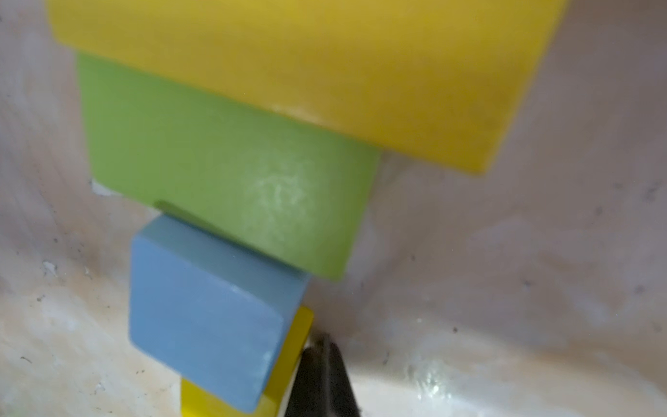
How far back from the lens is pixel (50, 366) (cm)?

15.6 cm

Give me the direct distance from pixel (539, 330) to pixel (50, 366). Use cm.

20.3 cm

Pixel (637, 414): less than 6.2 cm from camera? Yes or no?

no

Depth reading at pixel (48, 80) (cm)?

8.2 cm

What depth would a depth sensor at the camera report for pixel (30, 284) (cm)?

12.9 cm

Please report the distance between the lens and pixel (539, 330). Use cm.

7.9 cm

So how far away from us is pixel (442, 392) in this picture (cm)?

9.6 cm

